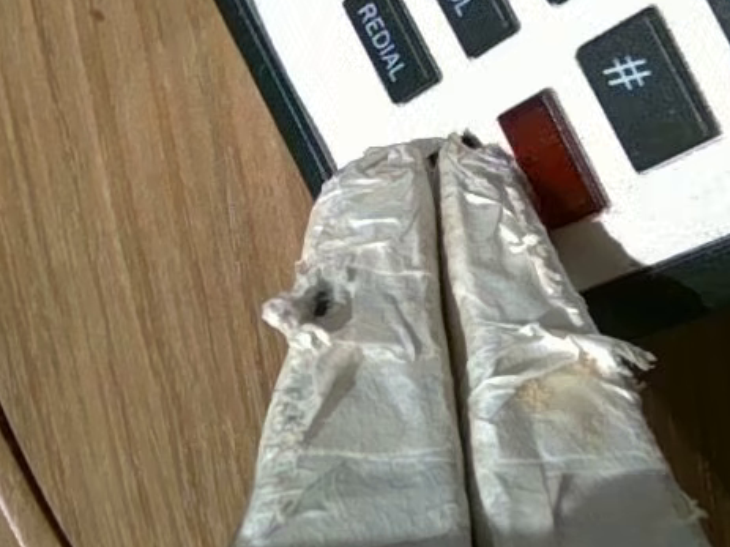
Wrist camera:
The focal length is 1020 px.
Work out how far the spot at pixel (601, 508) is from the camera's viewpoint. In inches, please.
3.1

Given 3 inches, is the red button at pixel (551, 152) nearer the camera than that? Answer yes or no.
No.

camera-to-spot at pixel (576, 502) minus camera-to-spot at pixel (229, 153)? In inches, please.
-4.2

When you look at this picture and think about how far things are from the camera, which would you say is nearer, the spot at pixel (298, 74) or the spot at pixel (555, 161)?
spot at pixel (555, 161)

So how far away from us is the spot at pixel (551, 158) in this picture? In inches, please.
4.5

